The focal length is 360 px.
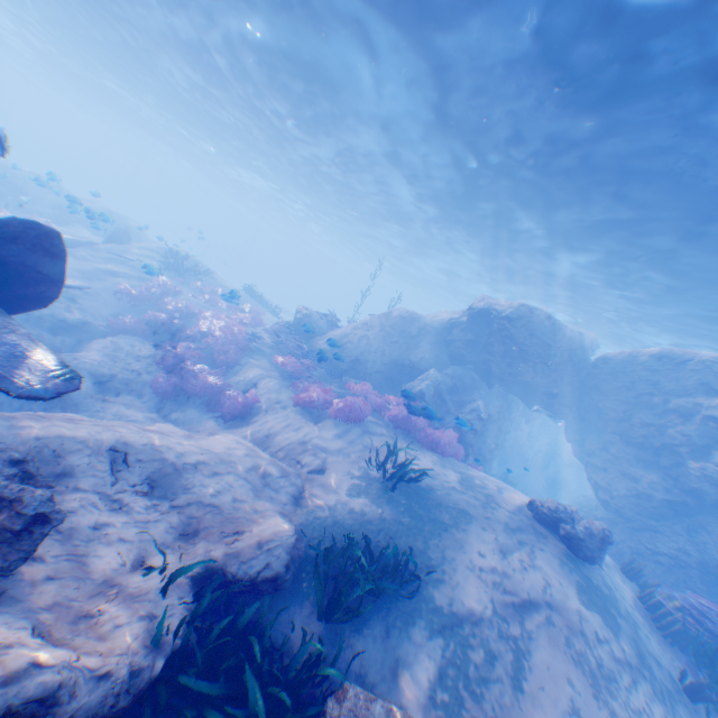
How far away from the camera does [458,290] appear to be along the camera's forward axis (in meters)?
39.8

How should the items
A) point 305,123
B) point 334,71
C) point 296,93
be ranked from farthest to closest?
1. point 305,123
2. point 296,93
3. point 334,71

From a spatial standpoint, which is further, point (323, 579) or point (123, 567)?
point (323, 579)

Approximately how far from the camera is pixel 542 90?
10055 millimetres

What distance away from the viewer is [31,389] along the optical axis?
15.1 ft

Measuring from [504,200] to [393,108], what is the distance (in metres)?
6.44

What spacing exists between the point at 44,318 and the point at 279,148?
19645 mm

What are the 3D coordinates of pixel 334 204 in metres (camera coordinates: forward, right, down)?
(32.47, -2.18, -13.95)

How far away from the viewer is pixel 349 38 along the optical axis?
11969 mm

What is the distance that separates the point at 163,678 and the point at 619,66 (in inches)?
549

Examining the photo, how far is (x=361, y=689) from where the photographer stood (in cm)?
412

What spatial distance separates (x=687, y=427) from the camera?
1283 centimetres

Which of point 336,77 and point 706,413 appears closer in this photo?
point 706,413

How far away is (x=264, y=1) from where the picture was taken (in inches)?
487

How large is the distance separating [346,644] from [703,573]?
13276mm

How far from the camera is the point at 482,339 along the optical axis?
1664 cm

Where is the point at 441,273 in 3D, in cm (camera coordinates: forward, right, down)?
(3641, 836, -870)

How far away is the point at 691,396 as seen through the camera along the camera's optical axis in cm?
1320

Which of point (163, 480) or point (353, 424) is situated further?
point (353, 424)

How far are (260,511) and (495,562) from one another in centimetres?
491

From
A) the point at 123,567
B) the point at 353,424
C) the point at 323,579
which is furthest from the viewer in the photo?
the point at 353,424

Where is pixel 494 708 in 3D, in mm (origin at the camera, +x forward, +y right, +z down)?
(5219, 1965, 5080)

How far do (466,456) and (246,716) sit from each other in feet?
36.7
